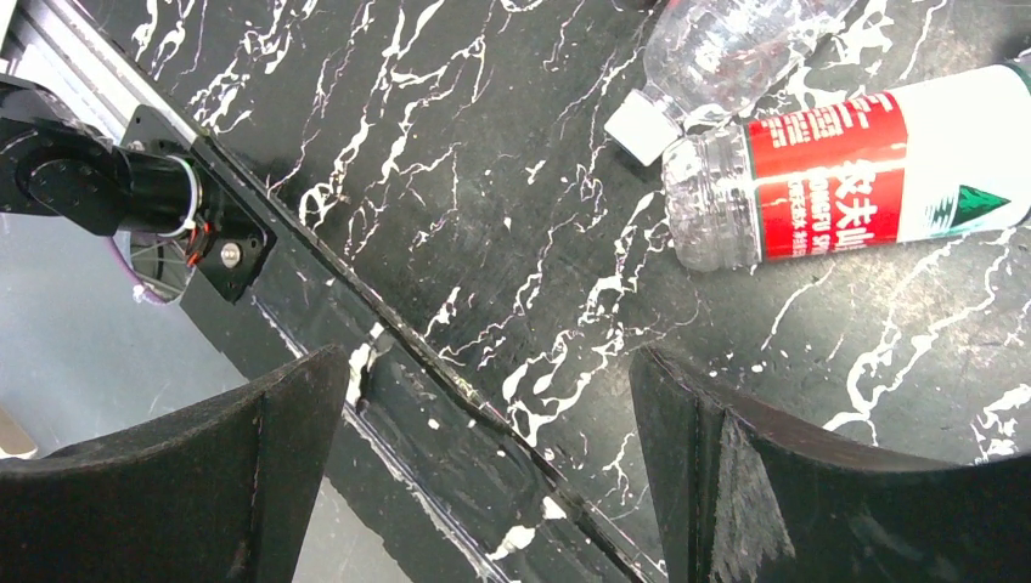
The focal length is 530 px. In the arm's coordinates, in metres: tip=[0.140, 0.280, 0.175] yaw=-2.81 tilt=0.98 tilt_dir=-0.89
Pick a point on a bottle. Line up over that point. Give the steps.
Bottle: at (896, 167)
Going straight down, the gripper lands at: (624, 332)
Error right in the image ≈ 0.116 m
Error up in the image ≈ 0.065 m
Image right, in the arm's axes = (cos(yaw), sin(yaw)) = (cos(-2.81), sin(-2.81)) = (-0.946, -0.326)
Image up, in the arm's axes = (-sin(yaw), cos(yaw)) = (0.326, -0.946)
Move = error right × image right + error up × image up = 0.116 × (-0.946, -0.326) + 0.065 × (0.326, -0.946) = (-0.089, -0.099) m
Goal = tip + move = (0.140, 0.280) + (-0.089, -0.099) = (0.051, 0.181) m
Distance to move = √((-0.089)² + (-0.099)²) = 0.133 m
Lined up already (within 0.02 m)? 0.133 ≥ 0.02, so no
